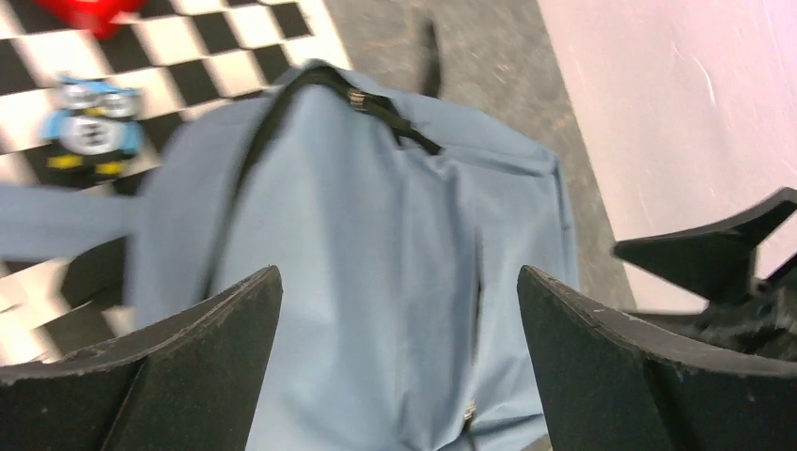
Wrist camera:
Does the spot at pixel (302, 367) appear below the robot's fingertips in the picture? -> Yes.
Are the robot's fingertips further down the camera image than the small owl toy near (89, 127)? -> Yes.
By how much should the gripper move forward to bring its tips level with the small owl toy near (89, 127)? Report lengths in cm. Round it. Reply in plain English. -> Counting only the direction the gripper points, the small owl toy near (89, 127) is ahead of the jaw tips by 15 centimeters.
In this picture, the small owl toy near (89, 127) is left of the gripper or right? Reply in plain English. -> Relative to the end effector, the small owl toy near (89, 127) falls on the left.
